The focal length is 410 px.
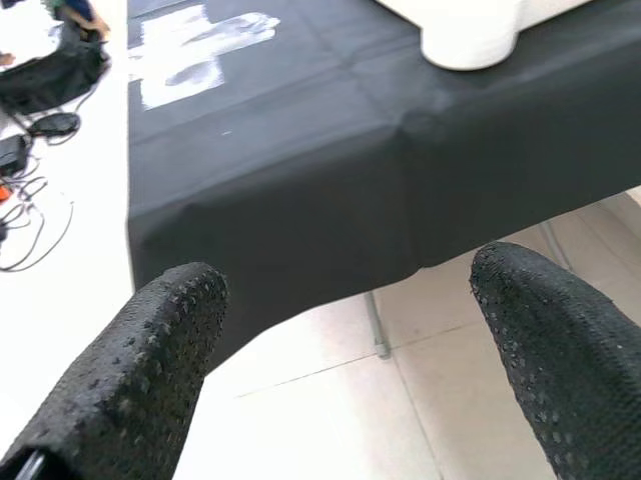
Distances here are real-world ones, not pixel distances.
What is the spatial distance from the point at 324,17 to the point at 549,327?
0.32m

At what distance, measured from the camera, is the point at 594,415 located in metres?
0.06

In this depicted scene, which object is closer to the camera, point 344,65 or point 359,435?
point 344,65

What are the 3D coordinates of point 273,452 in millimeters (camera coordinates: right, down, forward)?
(-96, 410, 781)

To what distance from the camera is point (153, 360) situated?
63 millimetres

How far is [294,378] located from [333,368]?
8.3 centimetres

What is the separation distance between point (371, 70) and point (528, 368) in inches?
9.29

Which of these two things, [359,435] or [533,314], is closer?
[533,314]

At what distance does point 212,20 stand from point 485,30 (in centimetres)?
23.4

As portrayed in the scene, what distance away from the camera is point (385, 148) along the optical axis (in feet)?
0.74

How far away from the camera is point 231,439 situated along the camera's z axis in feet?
2.66

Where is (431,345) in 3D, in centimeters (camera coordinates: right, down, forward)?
(22.3, 22.3, 85.2)

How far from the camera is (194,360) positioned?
7.9 centimetres

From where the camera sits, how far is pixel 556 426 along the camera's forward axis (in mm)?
69

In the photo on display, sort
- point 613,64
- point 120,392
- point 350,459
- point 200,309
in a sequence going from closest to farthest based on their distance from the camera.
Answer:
1. point 120,392
2. point 200,309
3. point 613,64
4. point 350,459

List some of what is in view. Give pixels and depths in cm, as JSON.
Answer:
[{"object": "black cloth", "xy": [299, 150], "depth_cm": 22.9}]

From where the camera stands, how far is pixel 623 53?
223mm

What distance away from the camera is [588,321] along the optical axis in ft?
0.21
